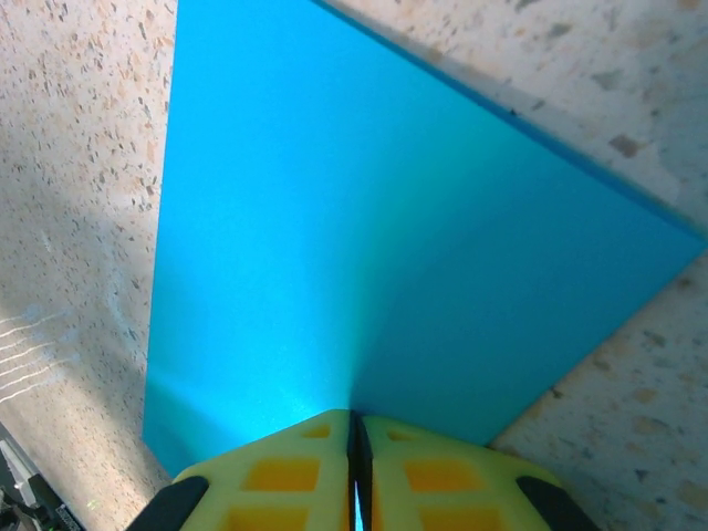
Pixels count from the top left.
Find the depth of point column 401, row 143.

6.5 centimetres, roughly.

What's the camera depth reading for point column 496, row 343?

Approximately 6.6 centimetres.

Checking: how far is point column 162, row 313 from point column 401, row 55?

Somewhere around 11.1 centimetres.

From where this photo was taken, how far away is point column 41, row 405?

Roughly 32.4 centimetres.

Tell me if point column 402, row 325 is farther away than point column 162, row 313.

no

How far from point column 41, row 405 is point column 402, row 325?

It's about 36.0 centimetres.

Point column 416, row 450 — depth?

Point column 416, row 450 sits about 7.0 centimetres away.

i need the depth for point column 401, row 55

6.0 centimetres from the camera.

